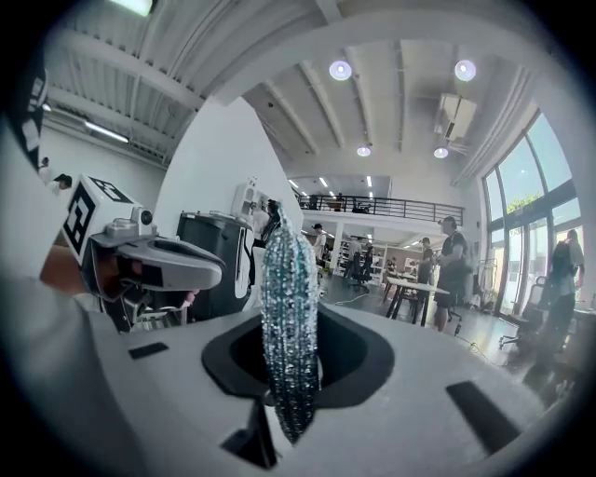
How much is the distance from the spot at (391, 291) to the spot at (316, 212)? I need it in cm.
That's roughly 414.8 centimeters.
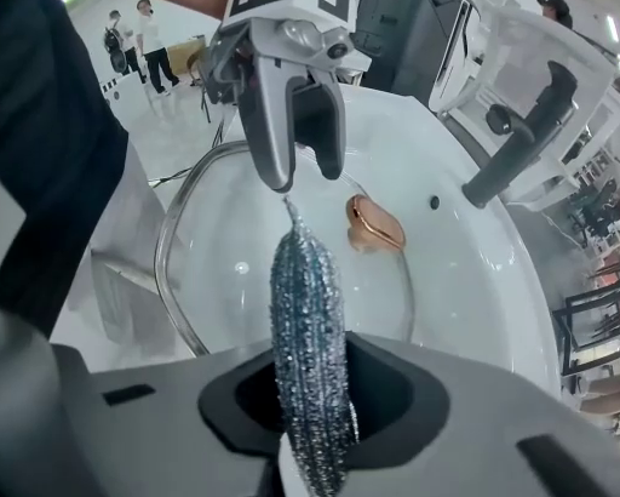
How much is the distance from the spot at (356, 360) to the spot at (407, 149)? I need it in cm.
That's roughly 33.9 centimeters.
